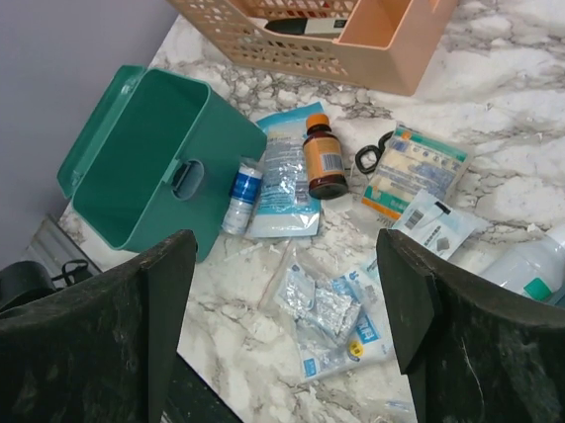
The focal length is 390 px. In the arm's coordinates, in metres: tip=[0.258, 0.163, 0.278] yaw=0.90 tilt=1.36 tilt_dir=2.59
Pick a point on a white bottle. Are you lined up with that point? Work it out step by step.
White bottle: at (529, 270)
Spot straight below the gripper: (435, 314)
Error right in the picture ≈ 0.084 m
Error up in the picture ≈ 0.020 m
Picture right, in the arm's axes = (cos(yaw), sin(yaw)) = (cos(0.90), sin(0.90)) = (0.622, 0.783)
Picture up, in the arm's axes = (-sin(yaw), cos(yaw)) = (-0.783, 0.622)
Move = error right × picture right + error up × picture up = 0.084 × (0.622, 0.783) + 0.020 × (-0.783, 0.622) = (0.037, 0.078) m
Goal = tip + move = (0.258, 0.163) + (0.037, 0.078) = (0.295, 0.241) m
Length of the move = √(0.037² + 0.078²) = 0.086 m
Lined up (within 0.02 m)? 0.086 ≥ 0.02, so no
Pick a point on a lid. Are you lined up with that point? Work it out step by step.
Lid: at (562, 234)
Spot straight below the gripper: (435, 314)
Error right in the picture ≈ 0.112 m
Error up in the picture ≈ 0.045 m
Picture right, in the arm's axes = (cos(yaw), sin(yaw)) = (cos(0.90), sin(0.90)) = (0.622, 0.783)
Picture up, in the arm's axes = (-sin(yaw), cos(yaw)) = (-0.783, 0.622)
Move = error right × picture right + error up × picture up = 0.112 × (0.622, 0.783) + 0.045 × (-0.783, 0.622) = (0.034, 0.116) m
Goal = tip + move = (0.258, 0.163) + (0.034, 0.116) = (0.292, 0.279) m
Length of the move = √(0.034² + 0.116²) = 0.121 m
Lined up (within 0.02 m)? 0.121 ≥ 0.02, so no
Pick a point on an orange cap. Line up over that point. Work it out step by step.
Orange cap: at (318, 119)
Spot straight below the gripper: (435, 314)
Error right in the picture ≈ -0.092 m
Error up in the picture ≈ 0.226 m
Picture right, in the arm's axes = (cos(yaw), sin(yaw)) = (cos(0.90), sin(0.90)) = (0.622, 0.783)
Picture up, in the arm's axes = (-sin(yaw), cos(yaw)) = (-0.783, 0.622)
Move = error right × picture right + error up × picture up = -0.092 × (0.622, 0.783) + 0.226 × (-0.783, 0.622) = (-0.234, 0.069) m
Goal = tip + move = (0.258, 0.163) + (-0.234, 0.069) = (0.024, 0.232) m
Length of the move = √((-0.234)² + 0.069²) = 0.244 m
Lined up to begin with (within 0.02 m)? 0.244 ≥ 0.02, so no
